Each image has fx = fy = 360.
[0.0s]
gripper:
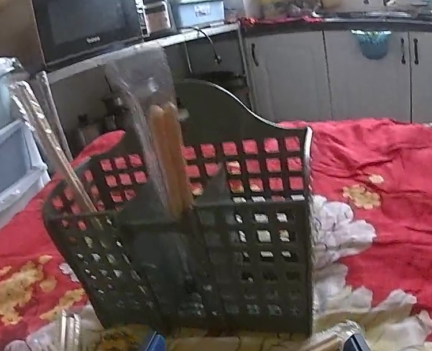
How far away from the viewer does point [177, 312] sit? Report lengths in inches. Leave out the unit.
9
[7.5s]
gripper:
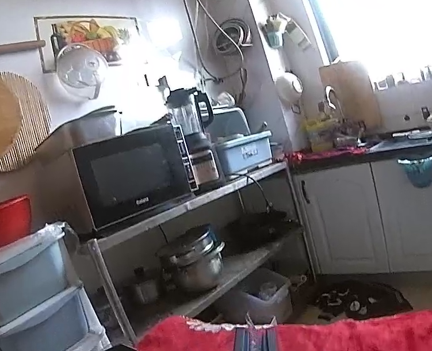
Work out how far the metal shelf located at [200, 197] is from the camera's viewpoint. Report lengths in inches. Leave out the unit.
51
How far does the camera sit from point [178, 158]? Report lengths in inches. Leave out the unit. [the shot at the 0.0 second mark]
6
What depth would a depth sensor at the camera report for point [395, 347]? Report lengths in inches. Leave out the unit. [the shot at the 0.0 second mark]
7
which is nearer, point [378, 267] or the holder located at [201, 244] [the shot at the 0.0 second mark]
holder located at [201, 244]
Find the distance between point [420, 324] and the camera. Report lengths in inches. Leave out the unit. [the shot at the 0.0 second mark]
7
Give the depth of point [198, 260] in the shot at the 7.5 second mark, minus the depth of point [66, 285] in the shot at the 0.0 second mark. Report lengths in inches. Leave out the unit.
38
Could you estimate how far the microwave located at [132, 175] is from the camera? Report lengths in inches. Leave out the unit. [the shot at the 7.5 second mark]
44
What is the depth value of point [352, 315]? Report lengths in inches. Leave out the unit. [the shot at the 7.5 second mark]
59
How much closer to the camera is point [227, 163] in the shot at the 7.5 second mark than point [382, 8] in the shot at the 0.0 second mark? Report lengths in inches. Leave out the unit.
10
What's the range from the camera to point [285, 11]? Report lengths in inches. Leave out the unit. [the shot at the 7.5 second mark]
89
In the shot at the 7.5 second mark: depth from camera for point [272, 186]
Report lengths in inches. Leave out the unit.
76
